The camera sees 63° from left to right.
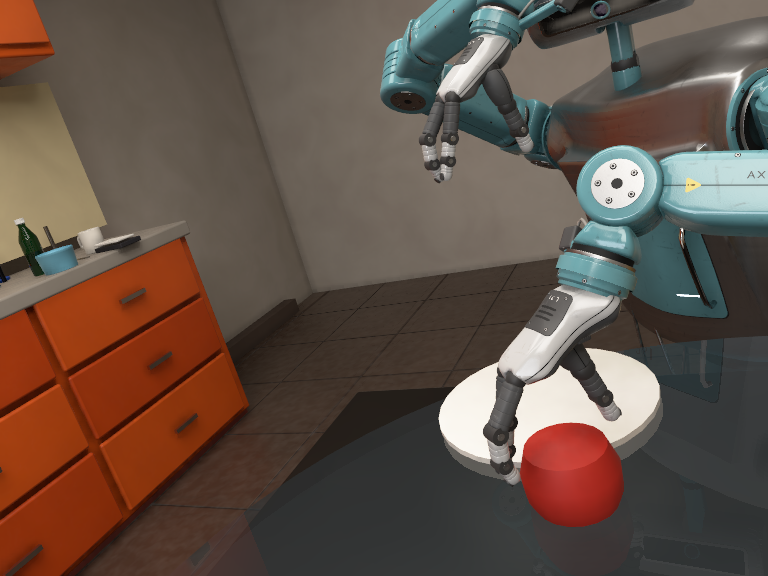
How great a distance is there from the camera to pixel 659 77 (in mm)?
823

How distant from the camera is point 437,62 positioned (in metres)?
0.89

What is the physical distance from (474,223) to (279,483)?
213.4 cm

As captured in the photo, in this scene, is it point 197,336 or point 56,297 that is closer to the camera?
point 56,297

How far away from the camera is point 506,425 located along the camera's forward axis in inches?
20.37

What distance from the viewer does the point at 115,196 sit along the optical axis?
302.9 cm

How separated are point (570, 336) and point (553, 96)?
3110 millimetres

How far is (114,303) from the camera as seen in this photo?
7.272 feet

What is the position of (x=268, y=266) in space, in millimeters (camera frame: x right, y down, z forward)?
(-747, -139, 4027)

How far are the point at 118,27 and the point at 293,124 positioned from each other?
116.5 centimetres

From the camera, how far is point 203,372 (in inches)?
100.72

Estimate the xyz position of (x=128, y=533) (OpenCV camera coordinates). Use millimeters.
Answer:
(-879, 844, 2142)

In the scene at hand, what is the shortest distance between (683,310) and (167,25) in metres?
3.39

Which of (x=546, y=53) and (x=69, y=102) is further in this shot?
(x=546, y=53)

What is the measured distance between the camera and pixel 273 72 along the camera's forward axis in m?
3.92

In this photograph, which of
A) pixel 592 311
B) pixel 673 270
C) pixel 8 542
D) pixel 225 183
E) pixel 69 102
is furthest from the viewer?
pixel 225 183

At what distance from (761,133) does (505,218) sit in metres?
2.98

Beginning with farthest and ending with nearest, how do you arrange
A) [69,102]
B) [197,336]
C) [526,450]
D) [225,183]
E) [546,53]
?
[225,183] → [546,53] → [69,102] → [197,336] → [526,450]

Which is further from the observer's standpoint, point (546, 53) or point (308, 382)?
point (546, 53)

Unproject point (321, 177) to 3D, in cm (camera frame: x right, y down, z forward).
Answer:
(-40.8, -72.2, 406.8)

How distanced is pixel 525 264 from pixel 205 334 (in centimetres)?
196.4

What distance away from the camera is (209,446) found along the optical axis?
258.5cm

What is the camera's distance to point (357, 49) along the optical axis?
11.992 feet
